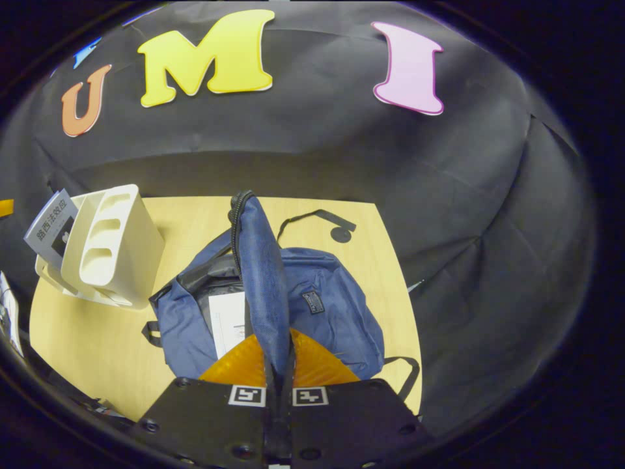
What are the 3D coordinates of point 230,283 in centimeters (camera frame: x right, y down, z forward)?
(-15.8, 10.6, 38.3)

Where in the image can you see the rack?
[112, 254]

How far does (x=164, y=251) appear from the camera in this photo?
17.49 inches

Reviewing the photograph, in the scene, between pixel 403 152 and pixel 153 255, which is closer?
pixel 153 255

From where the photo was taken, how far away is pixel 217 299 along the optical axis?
349 mm

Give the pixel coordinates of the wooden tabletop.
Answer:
(79, 339)

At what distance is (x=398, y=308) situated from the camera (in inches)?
17.04

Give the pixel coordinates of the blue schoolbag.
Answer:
(320, 305)

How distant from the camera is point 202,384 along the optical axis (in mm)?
56

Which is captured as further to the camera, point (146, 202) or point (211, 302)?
point (146, 202)

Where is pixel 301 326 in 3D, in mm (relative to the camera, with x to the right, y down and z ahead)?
(-13, 167, 317)

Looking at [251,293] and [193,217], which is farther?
[193,217]

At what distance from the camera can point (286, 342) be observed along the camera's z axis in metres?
0.107

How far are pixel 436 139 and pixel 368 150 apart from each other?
0.199 meters

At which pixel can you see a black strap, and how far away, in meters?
(338, 221), 0.590 meters

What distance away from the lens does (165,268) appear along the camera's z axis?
41.1cm

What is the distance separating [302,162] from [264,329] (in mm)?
487

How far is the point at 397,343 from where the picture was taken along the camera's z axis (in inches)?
14.60

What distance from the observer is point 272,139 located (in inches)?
17.75

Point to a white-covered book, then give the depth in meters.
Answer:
(228,322), 0.325 meters

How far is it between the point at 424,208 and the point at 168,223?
0.767 meters

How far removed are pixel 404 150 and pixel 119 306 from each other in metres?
0.826

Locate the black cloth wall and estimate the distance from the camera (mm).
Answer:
(320, 150), 485 mm
